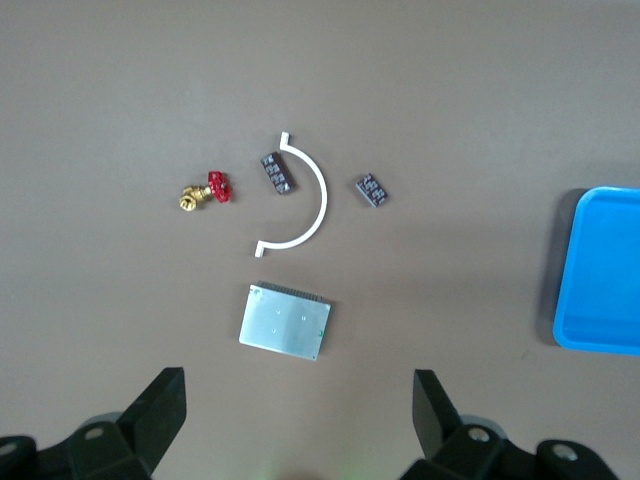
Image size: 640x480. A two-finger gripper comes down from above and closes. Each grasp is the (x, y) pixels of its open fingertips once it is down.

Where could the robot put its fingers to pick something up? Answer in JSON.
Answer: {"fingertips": [[358, 200], [382, 180]]}

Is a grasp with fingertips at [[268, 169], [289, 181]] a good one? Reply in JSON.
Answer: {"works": false, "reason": "too_narrow"}

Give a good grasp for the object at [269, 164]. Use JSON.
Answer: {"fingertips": [[265, 180], [291, 166]]}

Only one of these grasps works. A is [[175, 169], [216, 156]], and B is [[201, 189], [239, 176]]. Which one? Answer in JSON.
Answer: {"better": "B", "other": "misses"}

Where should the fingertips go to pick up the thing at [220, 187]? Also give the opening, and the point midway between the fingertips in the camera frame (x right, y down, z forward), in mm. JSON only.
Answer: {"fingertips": [[216, 166], [222, 206]], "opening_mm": 62, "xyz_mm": [-162, -91, 607]}

